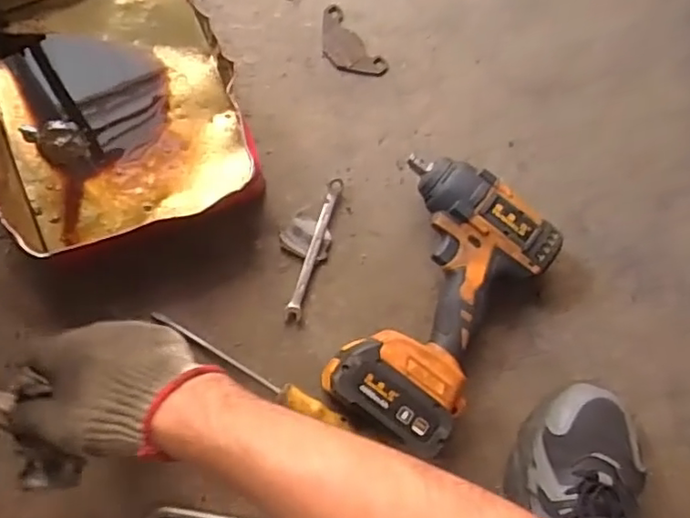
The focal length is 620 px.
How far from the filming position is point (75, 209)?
56.3 cm

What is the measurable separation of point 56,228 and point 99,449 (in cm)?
27.8

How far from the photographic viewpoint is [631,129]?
25.13 inches

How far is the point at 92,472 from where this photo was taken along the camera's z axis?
52.8 centimetres

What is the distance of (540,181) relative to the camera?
0.624m

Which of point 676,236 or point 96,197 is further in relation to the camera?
point 676,236

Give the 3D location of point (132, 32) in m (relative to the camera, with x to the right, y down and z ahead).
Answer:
(-0.209, -0.222, 0.595)

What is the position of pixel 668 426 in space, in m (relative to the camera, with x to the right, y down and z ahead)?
(0.311, 0.161, 0.612)

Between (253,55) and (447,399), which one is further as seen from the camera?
(253,55)

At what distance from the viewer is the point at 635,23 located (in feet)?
2.159

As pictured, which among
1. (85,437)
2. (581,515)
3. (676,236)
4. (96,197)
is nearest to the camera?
(85,437)

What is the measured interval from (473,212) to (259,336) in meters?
0.222

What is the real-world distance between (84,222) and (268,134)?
0.631ft

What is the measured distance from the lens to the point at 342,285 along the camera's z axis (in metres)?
0.584

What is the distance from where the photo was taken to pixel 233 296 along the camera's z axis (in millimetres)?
570

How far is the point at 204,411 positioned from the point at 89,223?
0.995ft

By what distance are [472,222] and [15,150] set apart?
424 millimetres

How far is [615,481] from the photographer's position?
531 millimetres

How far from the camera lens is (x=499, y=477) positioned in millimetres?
575

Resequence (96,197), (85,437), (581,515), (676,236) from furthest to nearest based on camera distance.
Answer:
(676,236), (96,197), (581,515), (85,437)

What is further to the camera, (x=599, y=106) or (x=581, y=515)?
(x=599, y=106)

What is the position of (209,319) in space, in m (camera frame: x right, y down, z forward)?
(-0.126, 0.056, 0.565)

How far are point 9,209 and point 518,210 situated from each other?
455 millimetres
